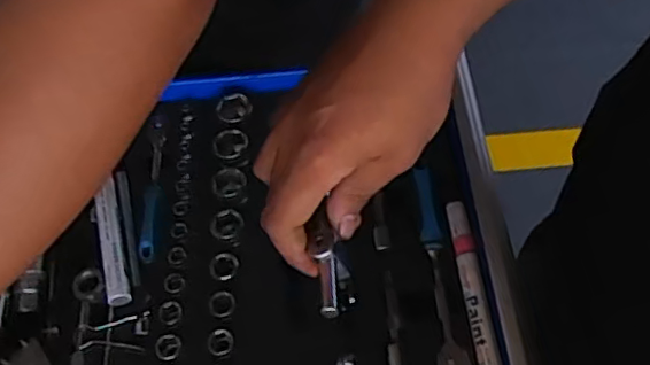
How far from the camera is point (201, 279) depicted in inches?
18.67

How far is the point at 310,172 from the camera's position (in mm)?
338

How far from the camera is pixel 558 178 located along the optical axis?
1483mm

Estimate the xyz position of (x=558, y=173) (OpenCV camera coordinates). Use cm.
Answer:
(52.0, -1.9, 148.8)

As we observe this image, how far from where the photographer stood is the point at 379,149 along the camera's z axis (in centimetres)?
33.9

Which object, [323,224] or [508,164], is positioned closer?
[323,224]

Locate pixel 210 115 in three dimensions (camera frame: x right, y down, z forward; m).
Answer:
(-0.092, -0.055, 0.557)

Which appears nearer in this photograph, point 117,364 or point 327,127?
point 327,127

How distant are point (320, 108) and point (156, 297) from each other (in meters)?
0.213

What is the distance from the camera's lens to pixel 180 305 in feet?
1.512

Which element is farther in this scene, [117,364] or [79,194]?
[117,364]

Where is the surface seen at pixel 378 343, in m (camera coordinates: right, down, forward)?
(0.035, 0.106, 0.448)

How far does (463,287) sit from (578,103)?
3.772 ft

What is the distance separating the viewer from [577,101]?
57.99 inches

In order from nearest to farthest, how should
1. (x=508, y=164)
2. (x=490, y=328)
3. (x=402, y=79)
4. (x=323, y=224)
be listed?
1. (x=402, y=79)
2. (x=323, y=224)
3. (x=490, y=328)
4. (x=508, y=164)

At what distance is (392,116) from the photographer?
0.329 meters

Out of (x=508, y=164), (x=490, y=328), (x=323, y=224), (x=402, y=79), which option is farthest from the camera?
(x=508, y=164)

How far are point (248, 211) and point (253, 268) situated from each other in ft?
0.151

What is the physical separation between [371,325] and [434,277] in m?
0.057

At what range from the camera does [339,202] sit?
37.0 centimetres

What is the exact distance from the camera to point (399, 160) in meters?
0.351

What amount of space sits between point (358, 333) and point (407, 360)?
0.037m

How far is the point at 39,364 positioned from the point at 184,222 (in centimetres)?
13.1
